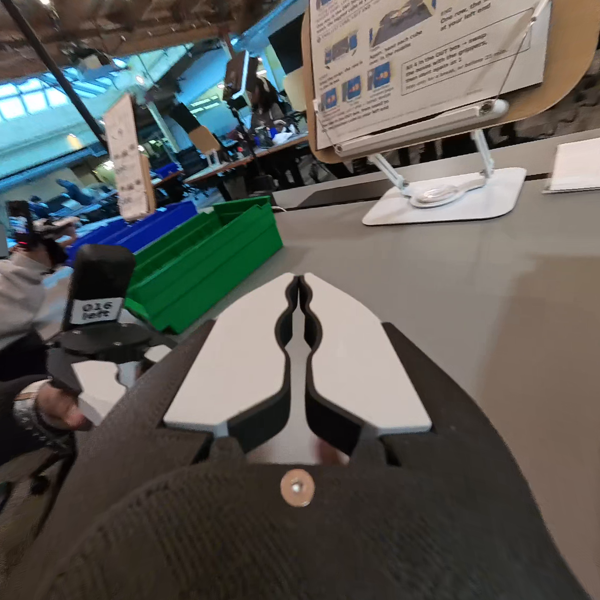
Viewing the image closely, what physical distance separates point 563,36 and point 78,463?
44.5cm

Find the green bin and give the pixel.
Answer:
(199, 265)

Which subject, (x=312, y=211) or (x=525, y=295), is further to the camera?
(x=312, y=211)

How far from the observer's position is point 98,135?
1.612 meters

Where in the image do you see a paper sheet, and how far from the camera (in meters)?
(598, 166), 0.379 meters

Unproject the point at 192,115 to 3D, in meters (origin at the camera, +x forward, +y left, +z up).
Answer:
(2.444, 0.952, 1.632)

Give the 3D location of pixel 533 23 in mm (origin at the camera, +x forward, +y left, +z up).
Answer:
(261, -222, 264)

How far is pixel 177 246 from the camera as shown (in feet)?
2.006

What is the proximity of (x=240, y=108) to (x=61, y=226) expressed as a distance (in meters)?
1.602

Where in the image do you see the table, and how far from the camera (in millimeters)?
(473, 301), 285 millimeters

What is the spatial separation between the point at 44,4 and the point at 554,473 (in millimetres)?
6592

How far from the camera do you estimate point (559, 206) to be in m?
0.348

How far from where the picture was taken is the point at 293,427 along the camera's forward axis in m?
0.254

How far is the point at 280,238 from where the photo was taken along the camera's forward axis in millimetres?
619

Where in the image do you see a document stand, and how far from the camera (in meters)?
(448, 195), 0.453 meters

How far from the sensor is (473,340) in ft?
0.830

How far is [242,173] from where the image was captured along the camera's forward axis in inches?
102.99

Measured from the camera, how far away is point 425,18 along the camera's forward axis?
12.37 inches

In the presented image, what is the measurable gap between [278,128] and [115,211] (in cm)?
326.3

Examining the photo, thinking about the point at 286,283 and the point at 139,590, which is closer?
the point at 139,590

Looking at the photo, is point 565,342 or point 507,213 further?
point 507,213
